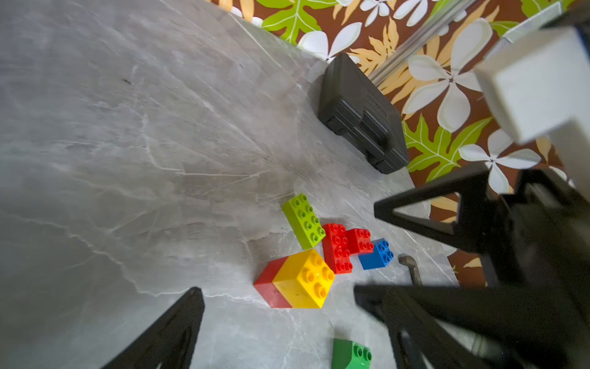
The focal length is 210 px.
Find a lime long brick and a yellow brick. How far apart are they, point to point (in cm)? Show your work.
Lime long brick: at (310, 233), depth ≈ 26.7 cm
Yellow brick: at (304, 278), depth ≈ 16.5 cm
Difference in the image plane ≈ 1.6 cm
Depth difference = 26.7 − 16.5 = 10.2 cm
Total distance = √(difference in the image plane² + depth difference²) = √(1.6² + 10.2²) = 10.3 cm
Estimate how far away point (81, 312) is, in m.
0.14
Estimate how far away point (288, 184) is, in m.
0.30
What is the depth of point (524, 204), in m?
0.13
